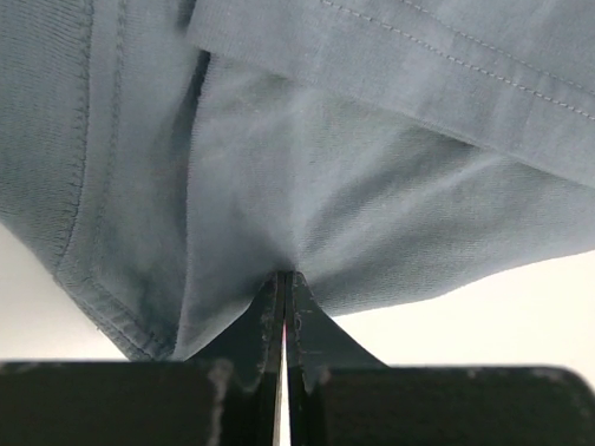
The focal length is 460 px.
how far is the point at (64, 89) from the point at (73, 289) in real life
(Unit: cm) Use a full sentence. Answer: The vector from the point at (73, 289) to the point at (64, 89) has a length of 5.3 cm.
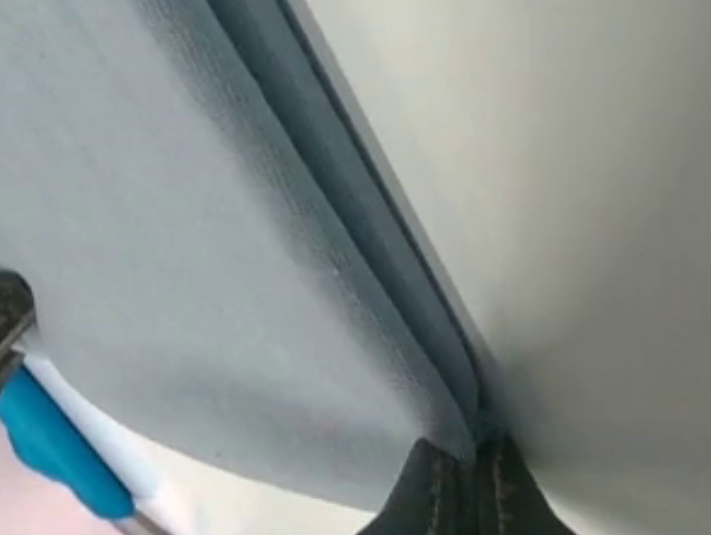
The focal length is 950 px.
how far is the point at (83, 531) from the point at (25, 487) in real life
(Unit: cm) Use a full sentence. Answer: The vector from the point at (25, 487) to the point at (83, 531) has a length of 7.4 cm.
